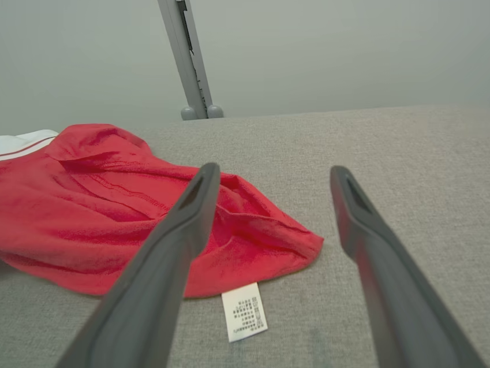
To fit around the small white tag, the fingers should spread 2.5 cm.
